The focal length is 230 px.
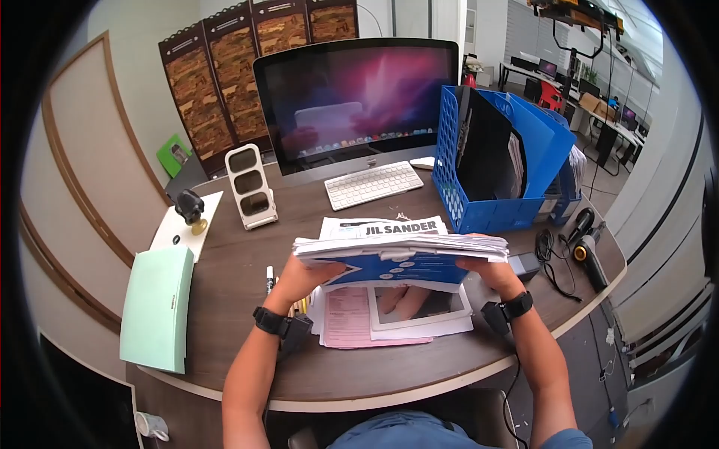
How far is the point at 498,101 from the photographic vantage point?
48.5cm

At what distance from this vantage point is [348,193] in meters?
0.653

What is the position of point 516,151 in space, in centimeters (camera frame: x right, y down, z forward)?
(30.8, -15.2, 38.9)

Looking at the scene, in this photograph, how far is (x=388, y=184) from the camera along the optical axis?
2.197 ft

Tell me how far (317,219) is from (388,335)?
1.142ft

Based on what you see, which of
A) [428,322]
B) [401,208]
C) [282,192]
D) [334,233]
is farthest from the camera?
[282,192]

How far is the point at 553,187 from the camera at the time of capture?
53.5 centimetres

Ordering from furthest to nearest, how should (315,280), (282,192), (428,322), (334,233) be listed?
(282,192) → (334,233) → (428,322) → (315,280)

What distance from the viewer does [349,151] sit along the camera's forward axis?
2.909 ft

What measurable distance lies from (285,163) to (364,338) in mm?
762

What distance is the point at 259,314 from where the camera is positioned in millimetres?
315

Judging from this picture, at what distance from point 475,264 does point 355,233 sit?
30.0cm

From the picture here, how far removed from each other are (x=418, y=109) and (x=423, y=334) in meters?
0.540

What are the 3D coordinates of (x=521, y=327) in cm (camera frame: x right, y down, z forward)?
(26.5, 17.9, 30.5)

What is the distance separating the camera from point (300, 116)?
768mm

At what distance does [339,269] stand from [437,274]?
198mm

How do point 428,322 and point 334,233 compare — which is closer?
point 428,322

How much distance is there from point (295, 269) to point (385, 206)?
35.7 centimetres

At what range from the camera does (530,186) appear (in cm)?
45.4

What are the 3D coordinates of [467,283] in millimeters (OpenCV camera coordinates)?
(214, 127, 456)

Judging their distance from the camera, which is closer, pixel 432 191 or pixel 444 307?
pixel 444 307

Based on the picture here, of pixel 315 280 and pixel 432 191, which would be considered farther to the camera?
pixel 432 191

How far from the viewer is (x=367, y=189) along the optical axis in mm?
664
